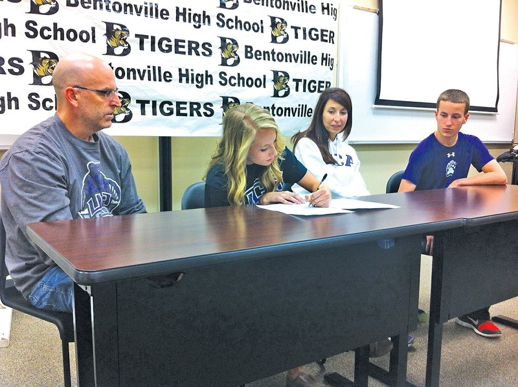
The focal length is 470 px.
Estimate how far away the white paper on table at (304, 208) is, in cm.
148.3
